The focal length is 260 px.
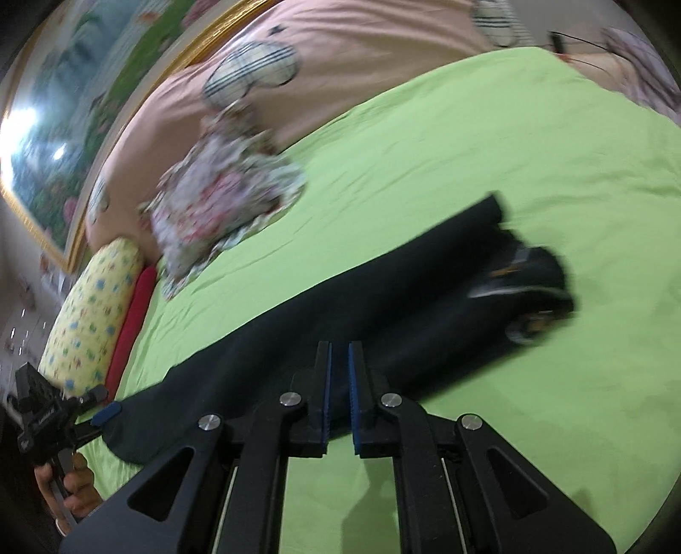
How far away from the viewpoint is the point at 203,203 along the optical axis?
0.450 metres

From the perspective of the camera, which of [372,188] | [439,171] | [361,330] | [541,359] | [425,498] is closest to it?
[425,498]

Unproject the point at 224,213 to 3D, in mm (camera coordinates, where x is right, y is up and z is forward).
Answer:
(-216, 128, 448)

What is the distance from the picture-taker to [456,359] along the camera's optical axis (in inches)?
4.80

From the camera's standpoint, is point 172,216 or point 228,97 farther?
point 172,216

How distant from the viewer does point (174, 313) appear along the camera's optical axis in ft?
1.540

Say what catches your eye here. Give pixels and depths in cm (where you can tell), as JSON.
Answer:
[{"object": "pants", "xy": [383, 294], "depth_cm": 15.3}, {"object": "red roll", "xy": [132, 315], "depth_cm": 56.2}, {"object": "yellow patterned bolster", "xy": [94, 315]}]

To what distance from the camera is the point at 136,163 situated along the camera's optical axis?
45.0 centimetres

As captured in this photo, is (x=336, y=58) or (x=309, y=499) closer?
(x=309, y=499)

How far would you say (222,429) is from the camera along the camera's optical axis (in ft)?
0.208

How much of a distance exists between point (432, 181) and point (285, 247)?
0.218m

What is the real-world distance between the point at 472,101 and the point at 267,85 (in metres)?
0.377

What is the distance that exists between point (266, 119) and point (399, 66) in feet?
0.952

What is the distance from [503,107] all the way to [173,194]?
63.0 centimetres

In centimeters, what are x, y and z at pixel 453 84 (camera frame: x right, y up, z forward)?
(20.2, 34.8, 33.1)

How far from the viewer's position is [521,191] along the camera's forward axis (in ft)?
0.558

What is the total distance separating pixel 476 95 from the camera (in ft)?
0.930

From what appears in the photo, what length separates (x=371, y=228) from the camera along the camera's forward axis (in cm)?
26.4
